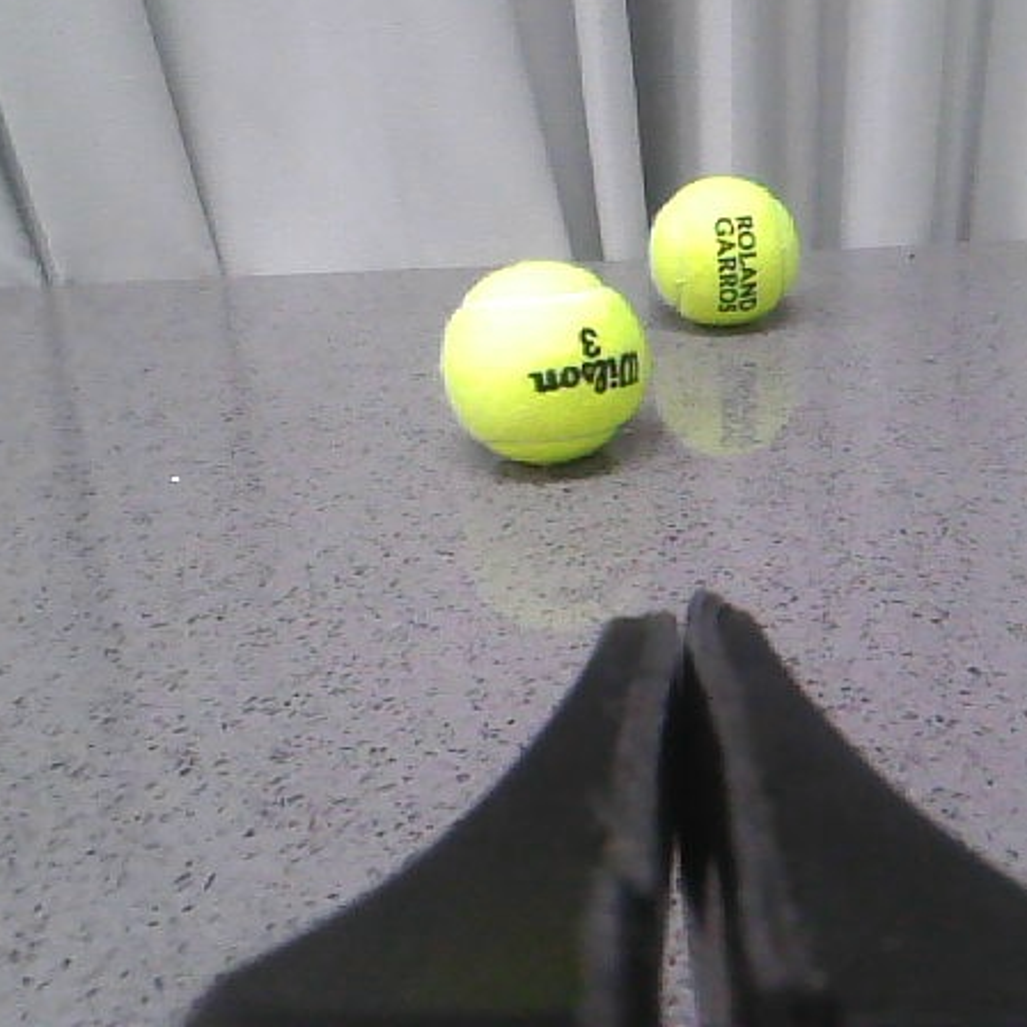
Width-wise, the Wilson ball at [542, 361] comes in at 67 mm.
